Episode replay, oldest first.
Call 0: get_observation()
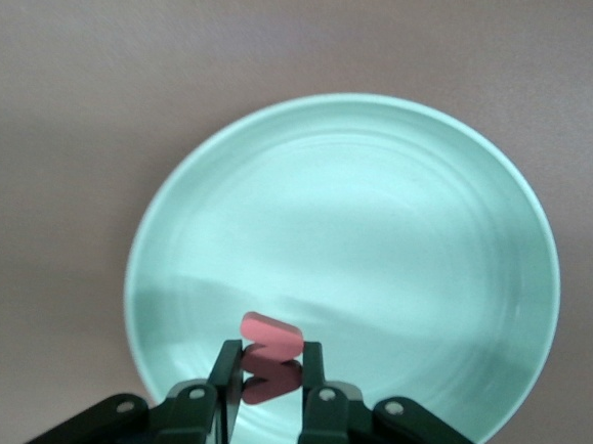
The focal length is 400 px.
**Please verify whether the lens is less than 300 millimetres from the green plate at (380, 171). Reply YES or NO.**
YES

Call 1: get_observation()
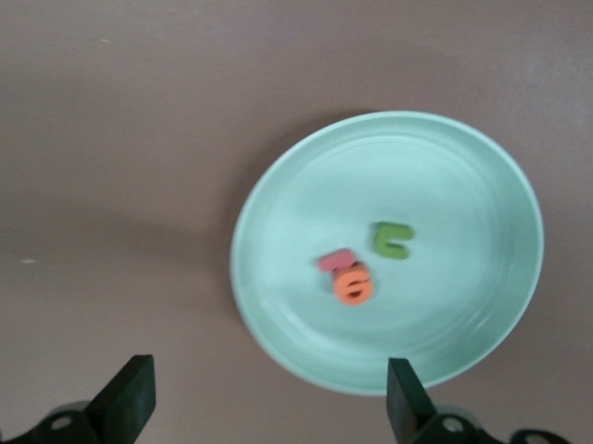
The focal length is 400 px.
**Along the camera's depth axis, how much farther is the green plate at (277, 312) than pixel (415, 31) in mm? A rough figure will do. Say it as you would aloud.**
Forty-nine millimetres

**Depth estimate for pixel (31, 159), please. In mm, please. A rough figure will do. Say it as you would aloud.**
Two hundred fifty-nine millimetres

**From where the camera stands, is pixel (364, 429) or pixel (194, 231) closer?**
Pixel (194, 231)

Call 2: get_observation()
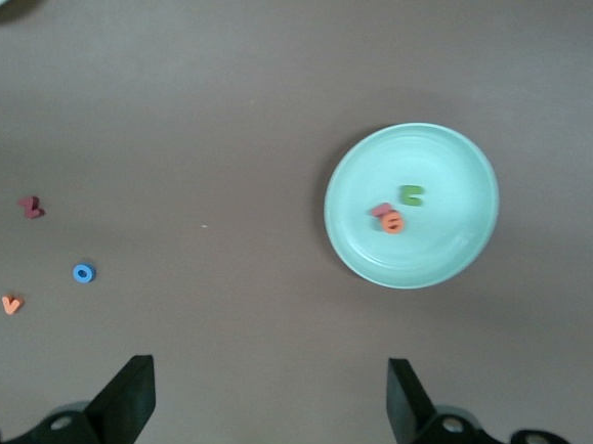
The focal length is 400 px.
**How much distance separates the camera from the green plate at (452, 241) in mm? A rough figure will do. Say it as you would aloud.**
Four hundred eighty-five millimetres

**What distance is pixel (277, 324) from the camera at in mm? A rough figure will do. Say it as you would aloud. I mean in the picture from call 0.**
One hundred fifty-one millimetres

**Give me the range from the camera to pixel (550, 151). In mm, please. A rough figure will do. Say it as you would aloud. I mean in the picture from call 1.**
Two hundred fifty-five millimetres

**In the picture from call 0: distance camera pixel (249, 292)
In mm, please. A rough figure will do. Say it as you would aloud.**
One hundred ninety-nine millimetres

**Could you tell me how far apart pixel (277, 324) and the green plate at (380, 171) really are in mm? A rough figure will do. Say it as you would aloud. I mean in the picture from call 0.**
Eighty-five millimetres

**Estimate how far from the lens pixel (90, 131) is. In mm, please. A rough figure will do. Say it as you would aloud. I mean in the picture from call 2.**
Four hundred seventy-one millimetres

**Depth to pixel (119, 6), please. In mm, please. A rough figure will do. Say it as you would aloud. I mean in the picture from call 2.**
Four hundred thirty-four millimetres

